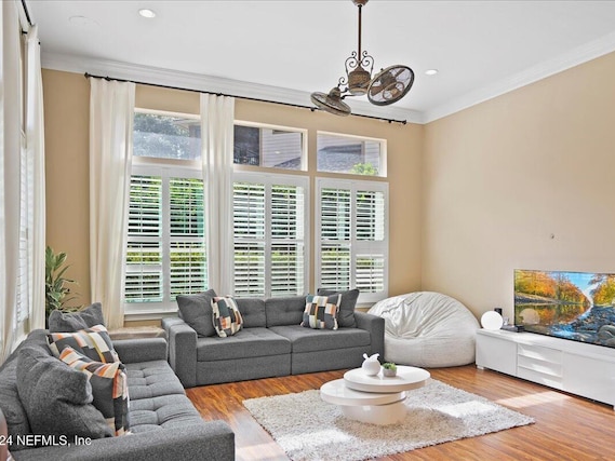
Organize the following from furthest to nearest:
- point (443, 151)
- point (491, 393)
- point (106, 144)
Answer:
point (443, 151), point (106, 144), point (491, 393)

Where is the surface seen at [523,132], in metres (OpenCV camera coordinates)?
(2.45, -1.11, 5.27)

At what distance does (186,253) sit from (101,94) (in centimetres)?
195

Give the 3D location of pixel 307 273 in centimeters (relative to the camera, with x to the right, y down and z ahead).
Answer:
(0, 57, 617)

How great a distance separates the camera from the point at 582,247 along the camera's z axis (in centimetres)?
457

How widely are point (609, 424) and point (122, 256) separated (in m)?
4.73

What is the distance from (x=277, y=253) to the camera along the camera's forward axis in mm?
6002

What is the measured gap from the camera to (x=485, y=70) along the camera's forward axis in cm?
523

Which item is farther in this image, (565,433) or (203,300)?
(203,300)

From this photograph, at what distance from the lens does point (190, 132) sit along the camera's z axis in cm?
566

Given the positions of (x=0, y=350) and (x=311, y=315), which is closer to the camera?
(x=0, y=350)

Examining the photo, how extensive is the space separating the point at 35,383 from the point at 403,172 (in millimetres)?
5728

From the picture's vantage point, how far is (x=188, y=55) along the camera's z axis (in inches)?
194

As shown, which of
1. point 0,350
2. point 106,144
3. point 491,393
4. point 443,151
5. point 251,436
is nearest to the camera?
point 0,350

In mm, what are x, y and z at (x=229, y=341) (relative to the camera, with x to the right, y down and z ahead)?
(-777, 1113, 4721)

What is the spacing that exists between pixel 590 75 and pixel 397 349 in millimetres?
3447

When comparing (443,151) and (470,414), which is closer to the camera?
(470,414)

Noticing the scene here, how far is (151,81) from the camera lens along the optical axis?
17.7ft

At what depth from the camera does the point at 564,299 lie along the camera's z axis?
462 centimetres

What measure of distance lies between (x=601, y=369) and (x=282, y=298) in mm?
3280

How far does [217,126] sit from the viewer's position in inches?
219

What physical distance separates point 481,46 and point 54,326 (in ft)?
14.5

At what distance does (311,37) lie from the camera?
4.45 m
